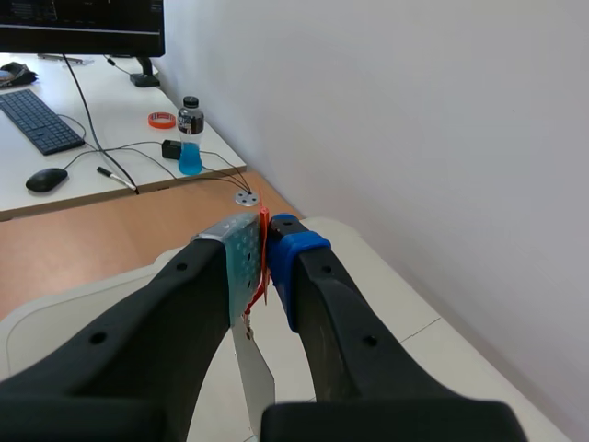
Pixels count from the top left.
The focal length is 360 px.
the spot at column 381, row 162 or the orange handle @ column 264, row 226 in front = The orange handle @ column 264, row 226.
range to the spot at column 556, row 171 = 50 centimeters.
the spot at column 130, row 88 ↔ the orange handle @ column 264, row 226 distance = 153 centimeters.
